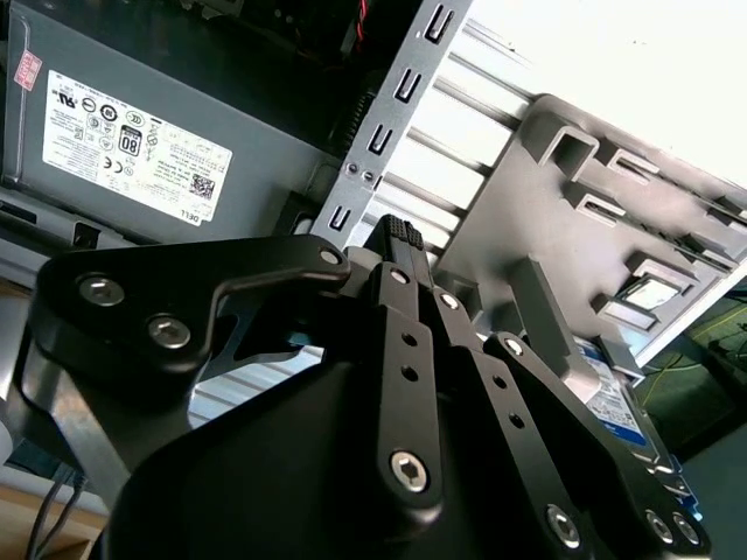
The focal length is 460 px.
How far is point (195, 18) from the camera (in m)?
0.266
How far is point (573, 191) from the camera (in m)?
0.349
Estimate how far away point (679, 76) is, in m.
0.316
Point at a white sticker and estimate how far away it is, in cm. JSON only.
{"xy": [102, 140], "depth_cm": 19.8}
